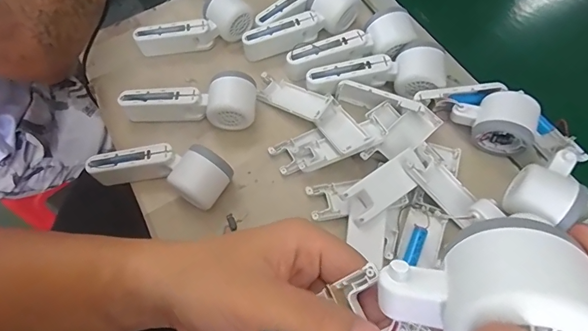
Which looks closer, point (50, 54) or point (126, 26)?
point (50, 54)

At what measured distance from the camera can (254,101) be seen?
471mm

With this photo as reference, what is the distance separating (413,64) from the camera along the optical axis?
0.481m

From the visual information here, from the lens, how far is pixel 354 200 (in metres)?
0.440

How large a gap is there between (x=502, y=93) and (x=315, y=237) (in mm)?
350

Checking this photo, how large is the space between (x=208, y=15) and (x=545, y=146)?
44.4 centimetres

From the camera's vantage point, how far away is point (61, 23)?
0.408 m

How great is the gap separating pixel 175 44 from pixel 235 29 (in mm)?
86

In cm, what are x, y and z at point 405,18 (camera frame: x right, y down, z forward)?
(14.1, -19.0, 51.0)

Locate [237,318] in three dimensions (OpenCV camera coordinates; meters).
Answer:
(-0.027, 0.073, 0.187)

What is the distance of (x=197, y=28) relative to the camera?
0.503 metres

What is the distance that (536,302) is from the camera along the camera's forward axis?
0.476ft

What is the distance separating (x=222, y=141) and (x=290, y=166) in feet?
0.309

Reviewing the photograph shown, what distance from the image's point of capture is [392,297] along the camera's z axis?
0.590 feet

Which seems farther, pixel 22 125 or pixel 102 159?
pixel 22 125

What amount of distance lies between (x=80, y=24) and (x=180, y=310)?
39.0 centimetres

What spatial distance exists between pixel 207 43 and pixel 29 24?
0.219 meters

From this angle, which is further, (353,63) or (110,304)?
(353,63)

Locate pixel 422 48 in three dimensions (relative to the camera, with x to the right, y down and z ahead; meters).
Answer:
(0.152, -0.141, 0.483)

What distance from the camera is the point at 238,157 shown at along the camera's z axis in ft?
1.540

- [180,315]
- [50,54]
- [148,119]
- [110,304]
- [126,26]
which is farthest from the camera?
[126,26]

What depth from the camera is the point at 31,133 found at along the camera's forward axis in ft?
1.984

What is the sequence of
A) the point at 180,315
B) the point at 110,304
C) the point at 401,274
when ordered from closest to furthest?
the point at 401,274 < the point at 180,315 < the point at 110,304
